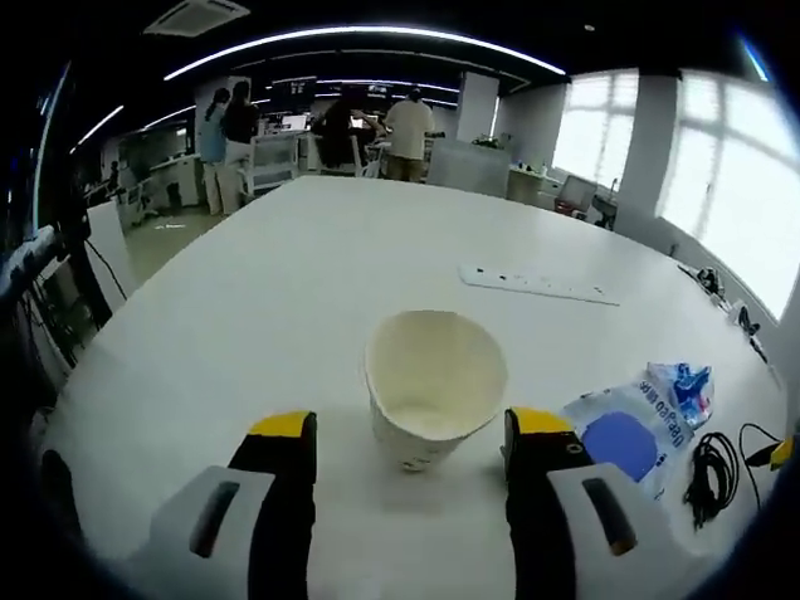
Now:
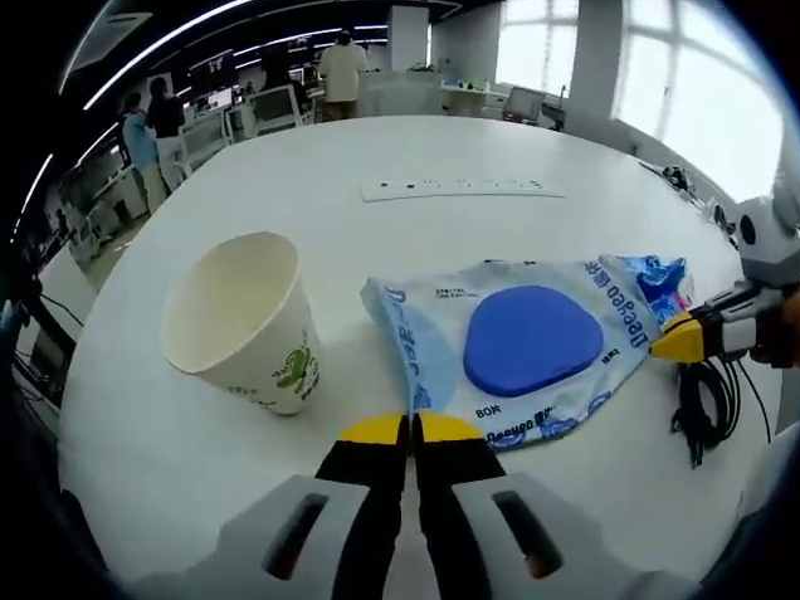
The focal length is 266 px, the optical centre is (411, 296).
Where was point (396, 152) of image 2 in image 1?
[481, 236]
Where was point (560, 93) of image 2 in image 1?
[611, 186]
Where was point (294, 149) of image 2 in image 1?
[379, 202]
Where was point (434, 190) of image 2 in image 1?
[521, 286]
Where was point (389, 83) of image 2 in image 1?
[459, 153]
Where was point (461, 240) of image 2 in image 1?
[547, 341]
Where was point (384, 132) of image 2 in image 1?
[464, 209]
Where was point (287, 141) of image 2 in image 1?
[366, 191]
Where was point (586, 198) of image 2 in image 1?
[637, 307]
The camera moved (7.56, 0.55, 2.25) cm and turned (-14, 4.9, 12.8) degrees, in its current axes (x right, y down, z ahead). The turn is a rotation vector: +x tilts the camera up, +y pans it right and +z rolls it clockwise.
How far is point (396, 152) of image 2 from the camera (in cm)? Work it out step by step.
Match in image 1: (481, 236)
Lens distortion: too large to triangulate
Depth ≈ 41.4 cm
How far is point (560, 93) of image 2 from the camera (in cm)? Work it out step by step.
Match in image 1: (611, 186)
Lens distortion: too large to triangulate
Depth ≈ 205.6 cm
